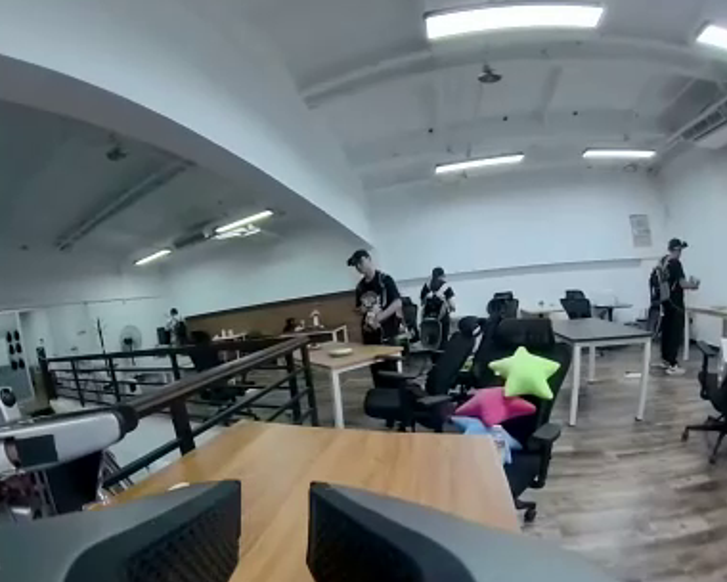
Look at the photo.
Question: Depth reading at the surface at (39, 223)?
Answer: It's roughly 3.18 m from the lens.

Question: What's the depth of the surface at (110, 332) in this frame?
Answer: Roughly 4.61 m from the viewpoint.

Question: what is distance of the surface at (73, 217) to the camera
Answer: It's about 3.61 m away.

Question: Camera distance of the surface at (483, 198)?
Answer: Looks like 5.62 m.

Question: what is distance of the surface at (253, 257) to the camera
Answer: About 6.54 m from the camera.

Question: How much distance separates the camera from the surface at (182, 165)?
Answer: The depth is 3.40 m.

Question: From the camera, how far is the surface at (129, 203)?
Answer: Close to 3.75 m.

